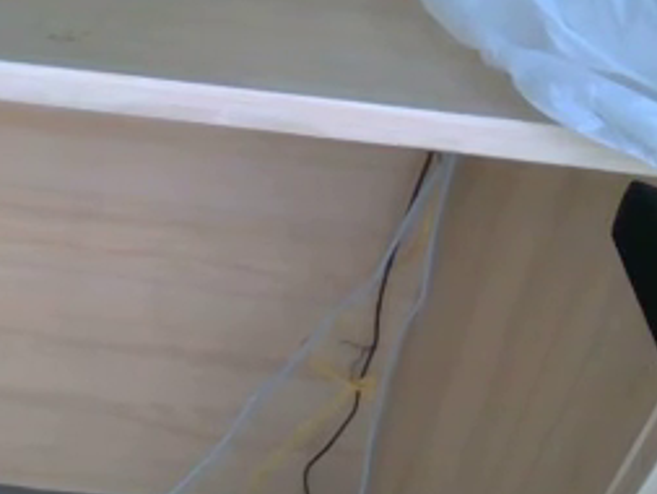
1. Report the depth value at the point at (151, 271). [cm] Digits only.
99.1
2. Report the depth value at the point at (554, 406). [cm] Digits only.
61.0
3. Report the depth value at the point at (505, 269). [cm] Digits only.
72.0
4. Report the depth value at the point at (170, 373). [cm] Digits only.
108.8
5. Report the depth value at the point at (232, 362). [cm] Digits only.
107.7
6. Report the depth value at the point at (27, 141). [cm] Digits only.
89.0
